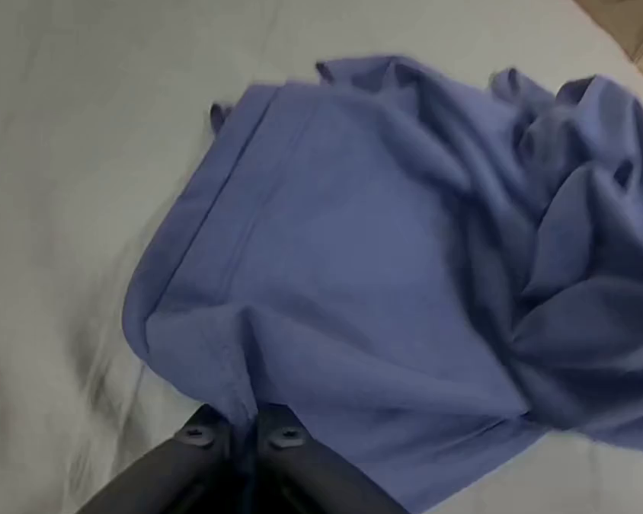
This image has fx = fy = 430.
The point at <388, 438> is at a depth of 5.9 in.
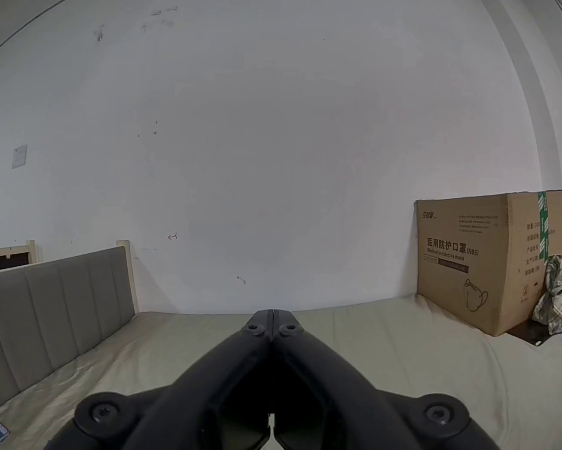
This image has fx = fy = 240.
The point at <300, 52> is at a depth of 43.1 in.
